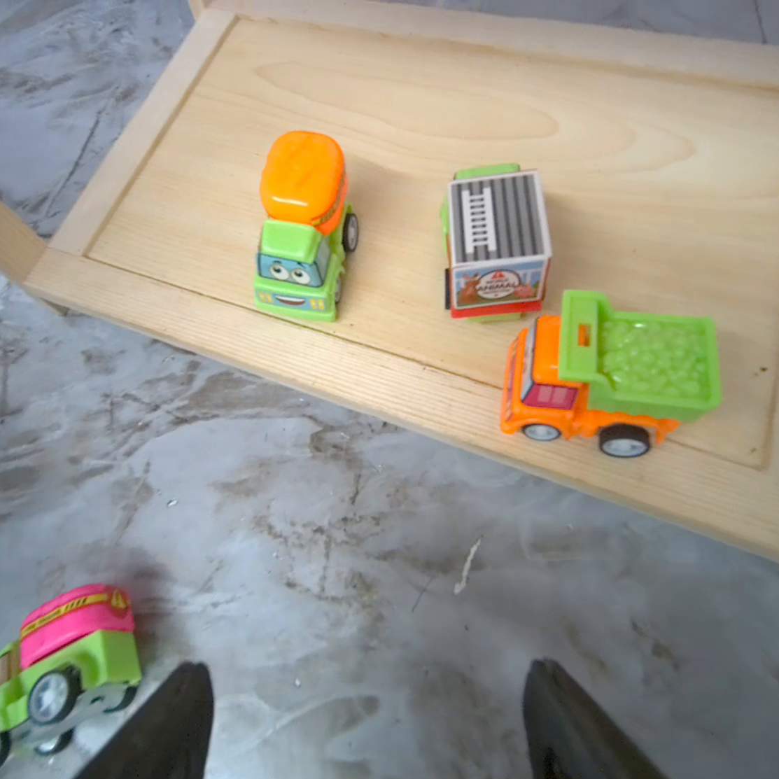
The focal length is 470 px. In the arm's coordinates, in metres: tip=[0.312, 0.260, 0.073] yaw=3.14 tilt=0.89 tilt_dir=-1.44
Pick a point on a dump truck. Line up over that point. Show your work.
Dump truck: at (611, 374)
Spot straight below the gripper: (403, 670)
Error right in the image ~ 0.059 m
Error up in the image ~ 0.065 m
Image right, in the arm's axes = (cos(yaw), sin(yaw)) = (cos(3.14), sin(3.14)) = (-1.000, 0.002)
Image up, in the arm's axes = (-sin(yaw), cos(yaw)) = (-0.002, -1.000)
Move = error right * image right + error up * image up = 0.059 * (-1.000, 0.002) + 0.065 * (-0.002, -1.000) = (-0.059, -0.065) m
Target = tip + move = (0.312, 0.260) + (-0.059, -0.065) = (0.253, 0.195) m
Length of the move = sqrt((-0.059)**2 + (-0.065)**2) = 0.088 m
Lined up before the move (within 0.02 m)? 0.088 >= 0.02, so no
